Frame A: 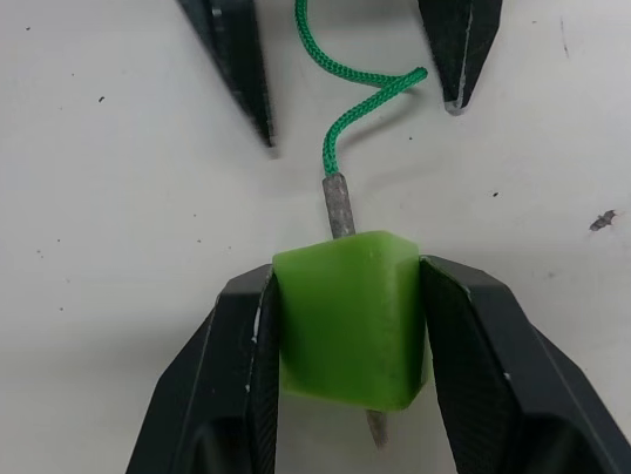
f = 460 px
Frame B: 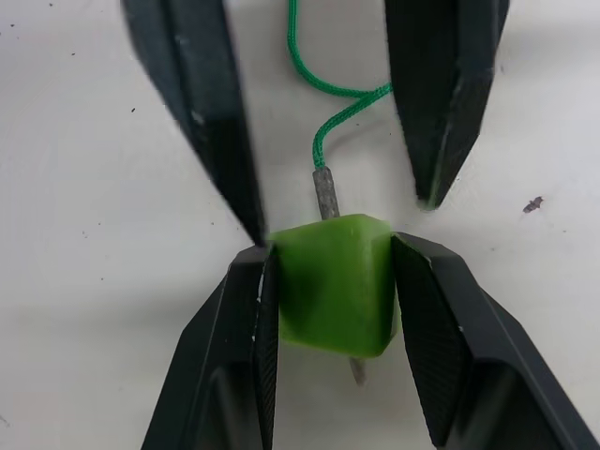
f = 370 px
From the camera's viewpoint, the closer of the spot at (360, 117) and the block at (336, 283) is the block at (336, 283).
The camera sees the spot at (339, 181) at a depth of 10.4 cm.
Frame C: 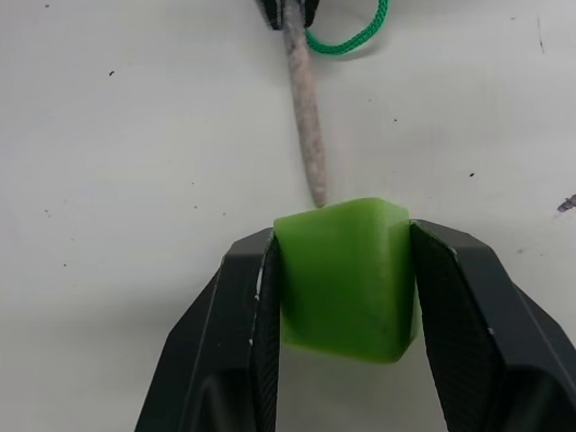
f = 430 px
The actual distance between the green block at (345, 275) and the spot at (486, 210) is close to 4.6 cm.
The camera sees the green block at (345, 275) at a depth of 8.2 cm.
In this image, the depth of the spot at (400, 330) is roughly 8.0 cm.
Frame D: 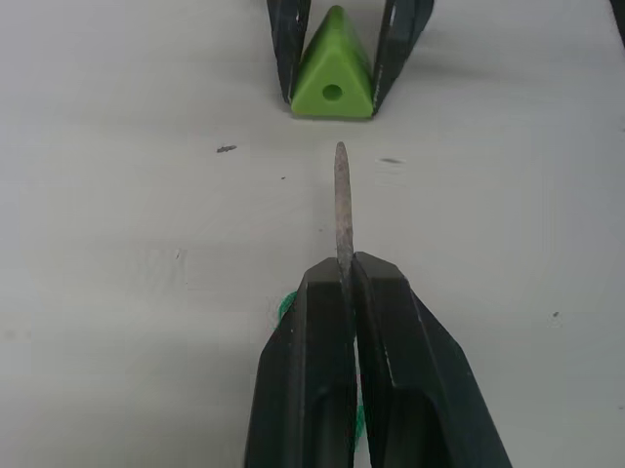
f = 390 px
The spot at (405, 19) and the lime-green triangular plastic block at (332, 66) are 2.9 cm apart.
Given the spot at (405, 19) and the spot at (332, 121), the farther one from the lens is the spot at (332, 121).
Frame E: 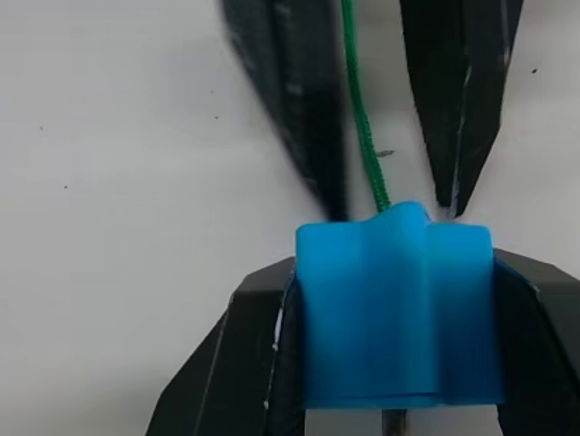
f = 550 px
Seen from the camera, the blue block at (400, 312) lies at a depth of 7.7 cm.
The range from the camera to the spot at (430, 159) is 10.3 cm.
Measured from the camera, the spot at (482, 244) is 8.4 cm away.
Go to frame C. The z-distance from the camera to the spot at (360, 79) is 11.0 cm.
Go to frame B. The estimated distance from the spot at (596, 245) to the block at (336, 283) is 7.8 cm.
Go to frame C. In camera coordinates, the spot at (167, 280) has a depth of 10.4 cm.
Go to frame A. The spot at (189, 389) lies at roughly 6.2 cm from the camera.
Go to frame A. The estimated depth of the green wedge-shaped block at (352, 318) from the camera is 8.1 cm.
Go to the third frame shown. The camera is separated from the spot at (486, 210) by 10.4 cm.
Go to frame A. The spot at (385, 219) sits 10.2 cm from the camera.
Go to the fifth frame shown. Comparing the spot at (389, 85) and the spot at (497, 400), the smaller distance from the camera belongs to the spot at (497, 400).
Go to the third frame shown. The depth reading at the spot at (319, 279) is 8.6 cm.
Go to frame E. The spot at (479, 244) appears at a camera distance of 8.4 cm.
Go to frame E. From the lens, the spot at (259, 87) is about 8.9 cm away.
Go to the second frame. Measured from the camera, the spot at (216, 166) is 6.3 cm away.
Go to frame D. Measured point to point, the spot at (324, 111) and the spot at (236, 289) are 7.7 cm apart.
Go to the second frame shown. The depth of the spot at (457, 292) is 6.5 cm.
